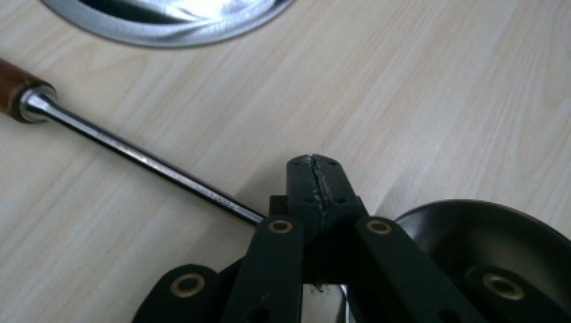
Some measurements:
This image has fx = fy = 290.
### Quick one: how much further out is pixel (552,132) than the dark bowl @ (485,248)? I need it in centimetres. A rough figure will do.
5

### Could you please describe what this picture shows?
A black gripper is held over a light wood-grain surface with a metal utensil that has a brown handle, a black bowl on the right and a shiny silver round object at the top.

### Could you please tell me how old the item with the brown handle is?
I can't tell its age from the photo.

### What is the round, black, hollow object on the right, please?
A black bowl.

